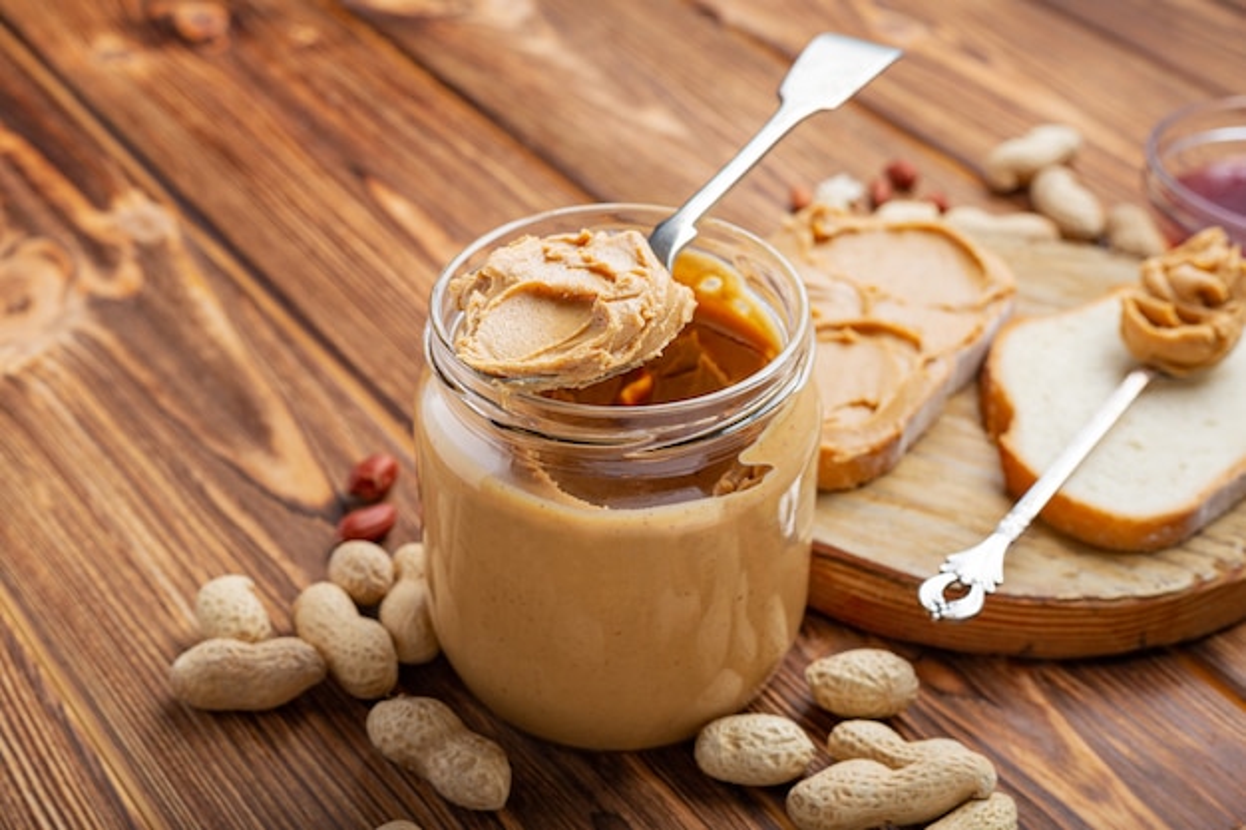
the small spoon with peanut butter at 625,269 breadth: 2.4 cm
width of the creamy peanut butter in jar at 623,504 in scene: 8.4 cm
the glass jar rim at 604,415 actual length: 7.6 cm
measured depth of the slice of bread at 890,329: 59.7 cm
